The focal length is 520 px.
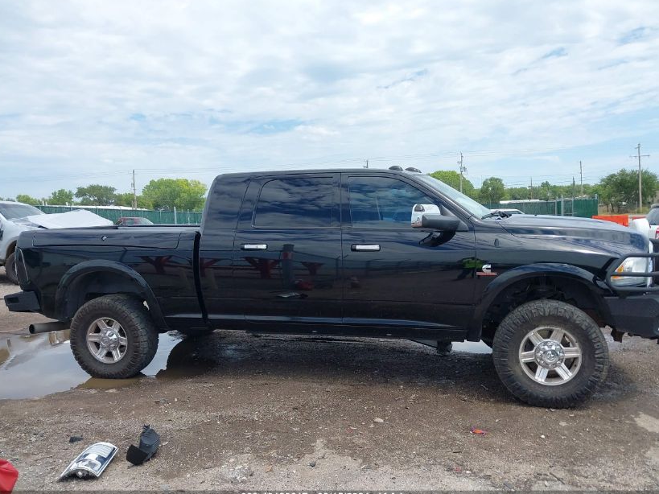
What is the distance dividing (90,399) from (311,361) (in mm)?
2127

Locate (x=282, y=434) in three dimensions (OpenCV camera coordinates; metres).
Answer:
(-0.34, 1.33, 3.68)

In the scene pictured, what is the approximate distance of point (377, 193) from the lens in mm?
4613

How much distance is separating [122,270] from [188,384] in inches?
48.3

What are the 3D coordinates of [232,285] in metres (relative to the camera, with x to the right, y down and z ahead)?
(-0.88, 0.35, 4.72)

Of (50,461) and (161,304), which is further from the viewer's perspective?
(161,304)

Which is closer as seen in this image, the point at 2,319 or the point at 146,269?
the point at 146,269

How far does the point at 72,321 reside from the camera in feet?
16.4

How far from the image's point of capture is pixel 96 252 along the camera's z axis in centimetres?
498

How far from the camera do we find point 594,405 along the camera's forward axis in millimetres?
4160

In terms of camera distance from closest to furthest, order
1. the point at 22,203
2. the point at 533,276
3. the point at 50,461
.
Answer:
the point at 50,461 < the point at 533,276 < the point at 22,203

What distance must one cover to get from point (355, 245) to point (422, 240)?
57cm

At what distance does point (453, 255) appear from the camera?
4.26m

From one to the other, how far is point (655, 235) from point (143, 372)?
333 inches

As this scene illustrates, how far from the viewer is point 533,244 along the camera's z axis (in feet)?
13.5

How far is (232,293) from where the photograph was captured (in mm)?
4738

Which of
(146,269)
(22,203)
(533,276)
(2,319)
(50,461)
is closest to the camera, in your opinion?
(50,461)

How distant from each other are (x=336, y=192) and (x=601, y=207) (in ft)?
247

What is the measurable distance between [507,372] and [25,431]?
12.1ft

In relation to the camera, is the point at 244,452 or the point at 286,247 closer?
the point at 244,452

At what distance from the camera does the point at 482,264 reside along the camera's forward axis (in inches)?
165

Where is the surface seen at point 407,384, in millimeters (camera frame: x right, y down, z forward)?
(705, 1246, 4696)

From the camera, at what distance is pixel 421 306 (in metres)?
4.36
